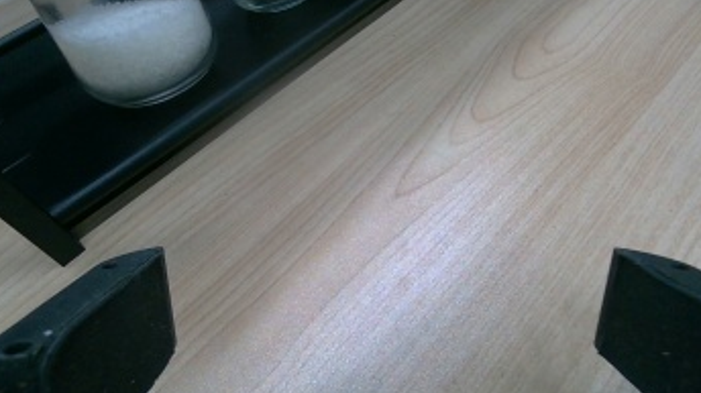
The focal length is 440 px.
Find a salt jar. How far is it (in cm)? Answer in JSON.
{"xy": [135, 39], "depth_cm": 17.6}
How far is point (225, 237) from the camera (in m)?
0.16
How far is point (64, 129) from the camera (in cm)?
20.5
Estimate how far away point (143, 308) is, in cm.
7.9
